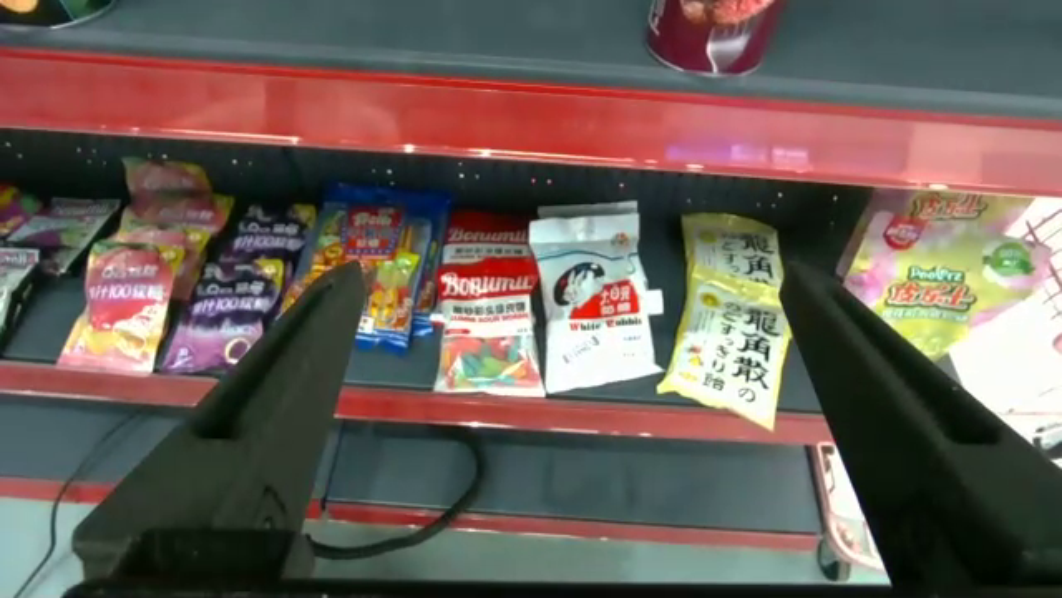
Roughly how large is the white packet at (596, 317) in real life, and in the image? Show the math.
True span ≈ 20.9 cm
Opposite edges: (585, 218), (604, 383)
Span in the image = √((604 - 585)² + (383 - 218)²) = 166 px
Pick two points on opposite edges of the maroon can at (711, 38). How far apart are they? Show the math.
True span ≈ 6.0 cm
Opposite edges: (647, 38), (769, 38)
Span in the image = 769 - 647 = 122 px
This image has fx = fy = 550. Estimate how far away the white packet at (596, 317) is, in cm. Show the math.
Distance from the camera = focal length · true span / span in the image = 550 · 20.9 / 166 = 69.2 cm
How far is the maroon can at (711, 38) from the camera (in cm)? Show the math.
Distance from the camera = focal length · true span / span in the image = 550 · 6.0 / 122 = 27.0 cm
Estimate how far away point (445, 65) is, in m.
0.28
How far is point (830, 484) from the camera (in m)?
0.99
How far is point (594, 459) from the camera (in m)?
0.99
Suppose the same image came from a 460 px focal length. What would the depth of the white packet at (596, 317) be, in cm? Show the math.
Distance from the camera = focal length · true span / span in the image = 460 · 20.9 / 166 = 57.9 cm
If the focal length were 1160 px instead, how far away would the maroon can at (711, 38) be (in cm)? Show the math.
Distance from the camera = focal length · true span / span in the image = 1160 · 6.0 / 122 = 57.0 cm
